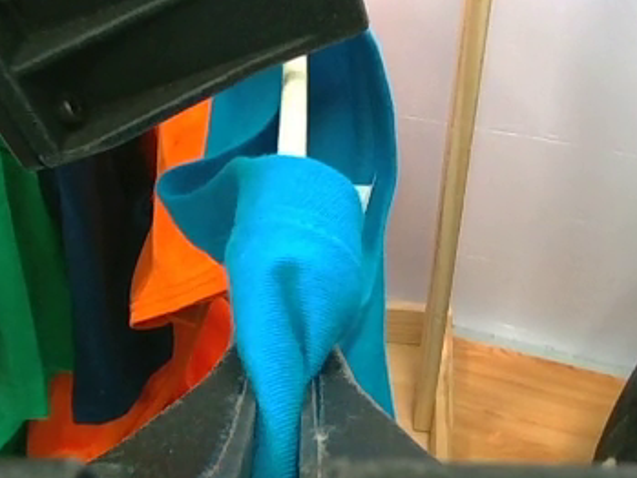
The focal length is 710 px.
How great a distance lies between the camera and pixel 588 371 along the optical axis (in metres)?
0.752

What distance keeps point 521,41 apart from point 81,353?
1.552 feet

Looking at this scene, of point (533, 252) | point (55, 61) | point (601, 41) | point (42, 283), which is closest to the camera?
point (55, 61)

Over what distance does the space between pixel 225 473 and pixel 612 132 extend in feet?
2.184

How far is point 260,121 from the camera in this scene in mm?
238

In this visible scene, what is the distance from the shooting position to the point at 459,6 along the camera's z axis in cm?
66.2

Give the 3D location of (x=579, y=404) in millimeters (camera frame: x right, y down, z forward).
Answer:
(263, 167, 711)

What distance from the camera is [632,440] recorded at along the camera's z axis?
16.75 inches

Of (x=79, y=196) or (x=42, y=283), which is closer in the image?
(x=79, y=196)

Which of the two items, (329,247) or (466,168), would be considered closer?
(329,247)

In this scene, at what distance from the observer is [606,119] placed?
659 mm

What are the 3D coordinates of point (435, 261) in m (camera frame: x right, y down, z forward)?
(0.095, 0.019, 0.580)

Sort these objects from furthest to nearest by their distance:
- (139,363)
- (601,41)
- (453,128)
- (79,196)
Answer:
(601,41) > (453,128) > (139,363) > (79,196)

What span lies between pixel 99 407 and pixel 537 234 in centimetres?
48.7

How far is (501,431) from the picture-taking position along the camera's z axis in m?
0.682

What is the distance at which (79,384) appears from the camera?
0.431 meters

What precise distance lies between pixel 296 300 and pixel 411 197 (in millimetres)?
677

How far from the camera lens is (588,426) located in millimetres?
687

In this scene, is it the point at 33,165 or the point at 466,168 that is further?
the point at 466,168

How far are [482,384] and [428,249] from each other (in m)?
0.161

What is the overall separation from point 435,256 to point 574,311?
27.4cm

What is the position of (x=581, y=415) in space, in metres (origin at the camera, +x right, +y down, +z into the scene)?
(0.261, 0.175, 0.698)

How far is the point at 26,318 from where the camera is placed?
391 millimetres
